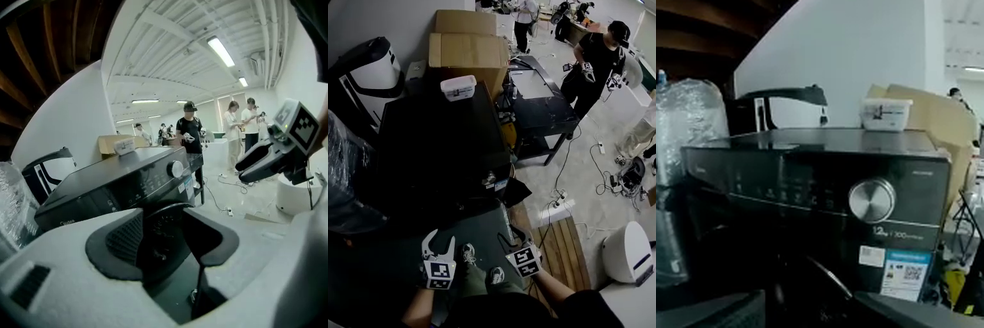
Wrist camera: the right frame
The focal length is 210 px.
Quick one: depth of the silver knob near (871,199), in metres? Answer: Close to 0.286 m.
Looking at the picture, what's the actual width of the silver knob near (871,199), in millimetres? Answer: Approximately 64 mm.
